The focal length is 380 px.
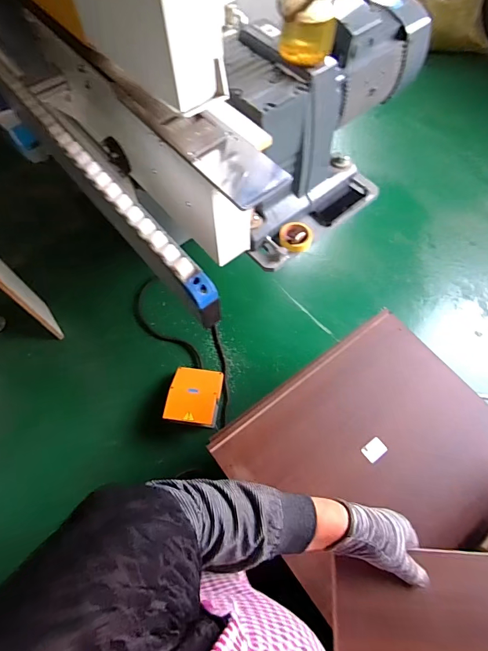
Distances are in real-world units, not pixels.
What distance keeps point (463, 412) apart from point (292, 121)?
3.251 ft

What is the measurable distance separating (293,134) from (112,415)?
3.928 ft

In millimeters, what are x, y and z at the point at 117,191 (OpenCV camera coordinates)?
(-245, -259, 729)

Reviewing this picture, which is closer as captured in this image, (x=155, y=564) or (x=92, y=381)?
(x=155, y=564)

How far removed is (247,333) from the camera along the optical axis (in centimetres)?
166.4

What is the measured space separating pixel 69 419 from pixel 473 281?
200.7 centimetres

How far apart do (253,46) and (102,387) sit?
4.185ft

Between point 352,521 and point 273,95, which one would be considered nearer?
point 352,521

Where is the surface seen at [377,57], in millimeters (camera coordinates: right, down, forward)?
(375, -754, 1065)

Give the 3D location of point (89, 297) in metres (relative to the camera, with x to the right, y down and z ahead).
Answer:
(-0.685, -0.122, 1.676)

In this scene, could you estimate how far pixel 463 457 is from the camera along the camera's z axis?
3.815 feet

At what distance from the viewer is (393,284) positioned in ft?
5.952

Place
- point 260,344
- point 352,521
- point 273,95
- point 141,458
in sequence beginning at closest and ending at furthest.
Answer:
point 352,521
point 273,95
point 141,458
point 260,344

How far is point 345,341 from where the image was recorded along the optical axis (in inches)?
50.87

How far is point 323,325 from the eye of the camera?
1.741 meters

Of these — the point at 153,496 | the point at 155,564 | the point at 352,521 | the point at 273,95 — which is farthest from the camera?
the point at 273,95

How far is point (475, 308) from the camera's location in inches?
74.11

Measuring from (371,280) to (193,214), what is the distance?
45.73 inches

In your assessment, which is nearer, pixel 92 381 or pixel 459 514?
pixel 459 514

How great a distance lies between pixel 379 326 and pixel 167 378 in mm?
857

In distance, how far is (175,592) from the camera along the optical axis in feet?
0.719

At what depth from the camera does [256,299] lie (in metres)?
1.730

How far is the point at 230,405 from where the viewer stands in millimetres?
1540
